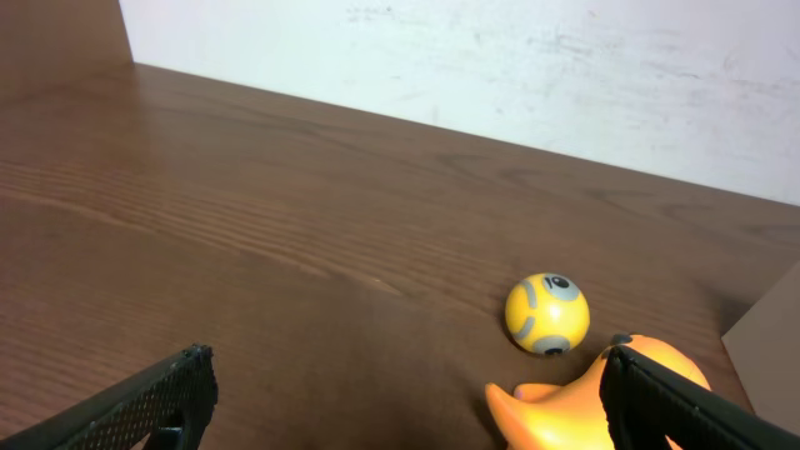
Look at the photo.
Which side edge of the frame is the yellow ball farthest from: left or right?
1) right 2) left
2) left
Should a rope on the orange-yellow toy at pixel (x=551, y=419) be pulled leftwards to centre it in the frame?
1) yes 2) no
1) yes
